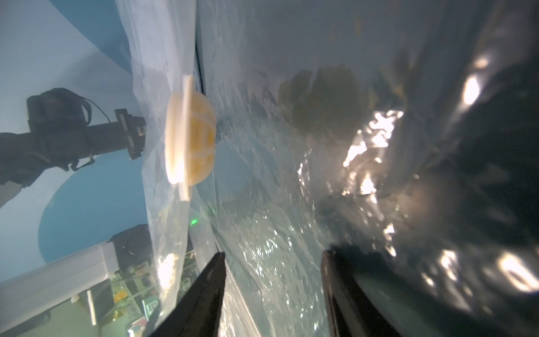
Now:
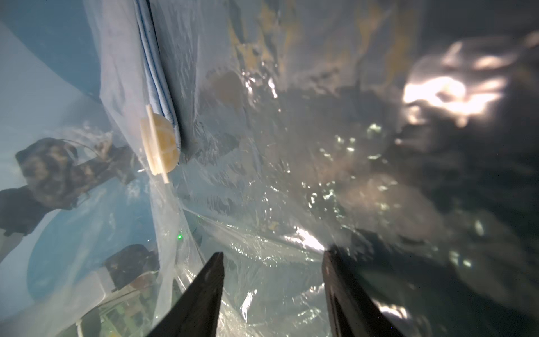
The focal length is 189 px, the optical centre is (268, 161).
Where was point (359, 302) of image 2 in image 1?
on the gripper
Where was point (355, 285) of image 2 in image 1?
on the gripper
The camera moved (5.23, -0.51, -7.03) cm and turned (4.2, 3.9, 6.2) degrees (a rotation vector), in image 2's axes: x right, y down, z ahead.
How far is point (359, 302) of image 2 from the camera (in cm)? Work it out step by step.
Match in image 1: it moves with the camera, so can't triangulate
Depth by eye ≈ 6.4 cm
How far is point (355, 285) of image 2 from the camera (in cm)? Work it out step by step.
Match in image 1: it moves with the camera, so can't triangulate
Depth by eye ≈ 7.1 cm
